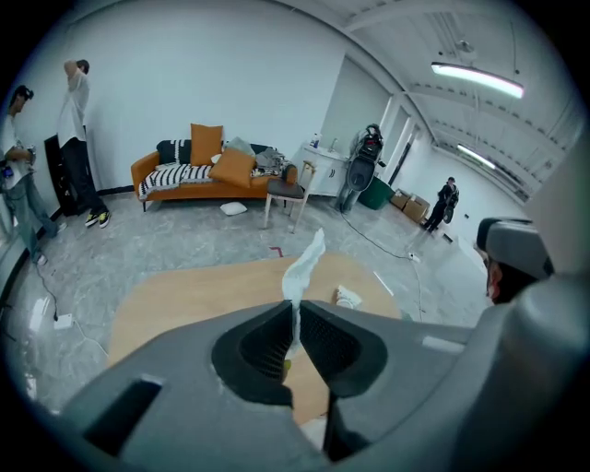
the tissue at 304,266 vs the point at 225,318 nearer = the point at 225,318
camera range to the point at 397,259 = 1.5 m
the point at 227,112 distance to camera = 1.3 m
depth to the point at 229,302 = 0.4 m
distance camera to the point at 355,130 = 2.1 m
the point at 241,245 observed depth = 1.1 m
